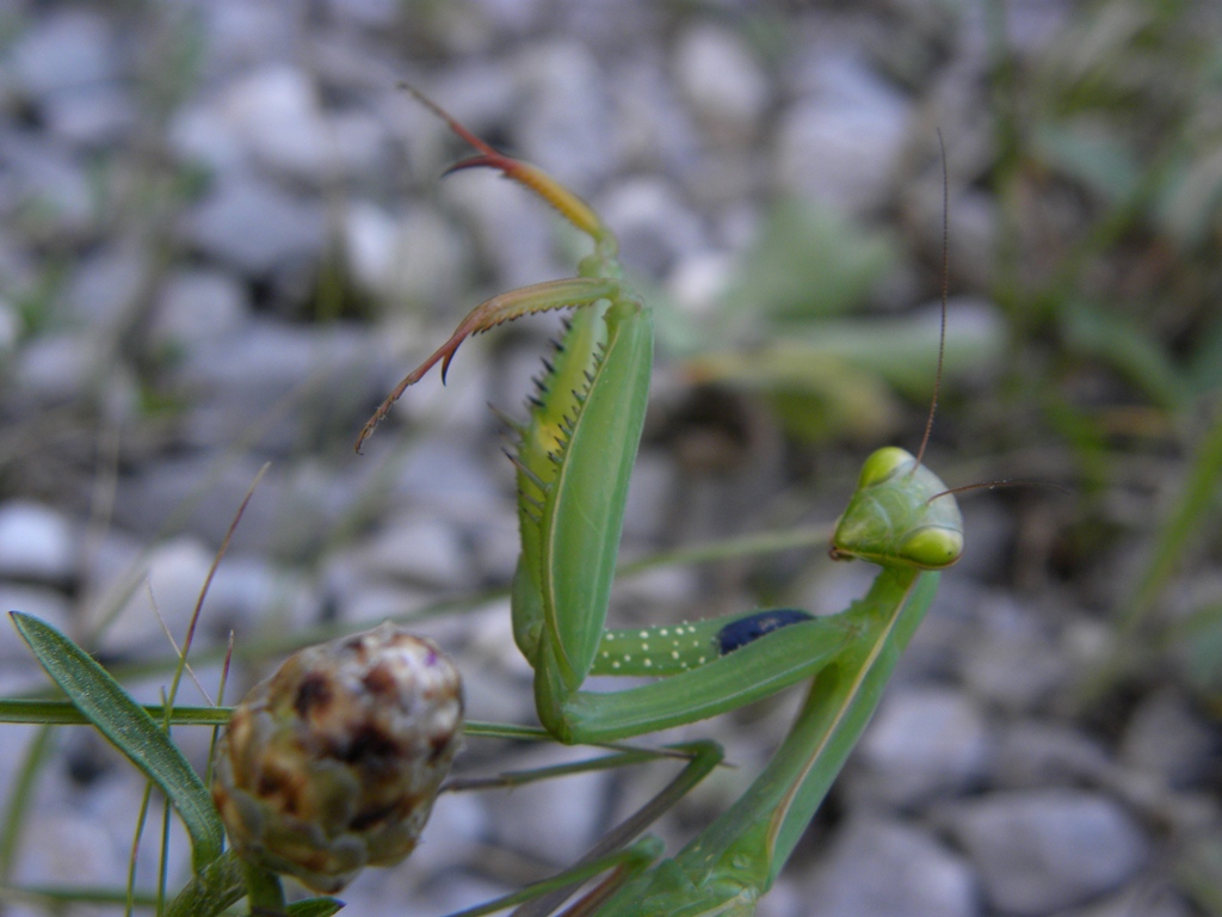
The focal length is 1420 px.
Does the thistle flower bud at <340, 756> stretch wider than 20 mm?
no
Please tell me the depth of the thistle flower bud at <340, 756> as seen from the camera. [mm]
62 mm
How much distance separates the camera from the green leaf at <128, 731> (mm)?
69 mm
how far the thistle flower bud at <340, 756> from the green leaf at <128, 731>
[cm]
1.3 cm
